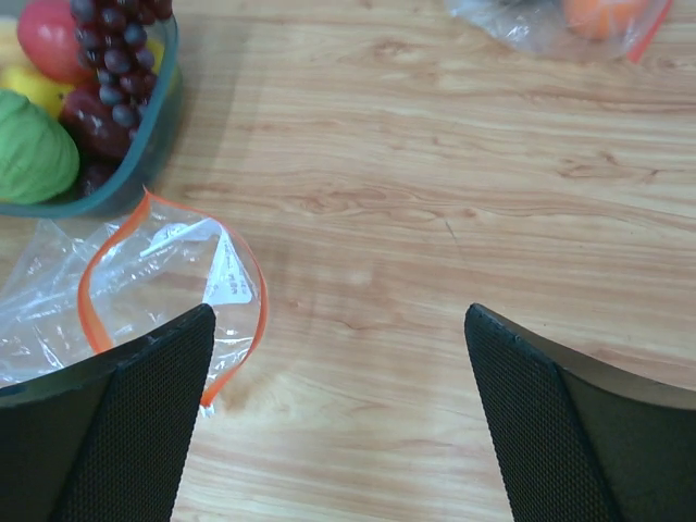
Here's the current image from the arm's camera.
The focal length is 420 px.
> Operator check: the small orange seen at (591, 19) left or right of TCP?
right
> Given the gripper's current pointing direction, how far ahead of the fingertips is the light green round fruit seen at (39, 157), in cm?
20.0
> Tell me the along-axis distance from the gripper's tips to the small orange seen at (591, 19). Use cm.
35.8
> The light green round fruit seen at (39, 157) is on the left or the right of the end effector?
left
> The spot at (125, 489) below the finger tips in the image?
yes
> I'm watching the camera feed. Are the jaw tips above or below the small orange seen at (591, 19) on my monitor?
below
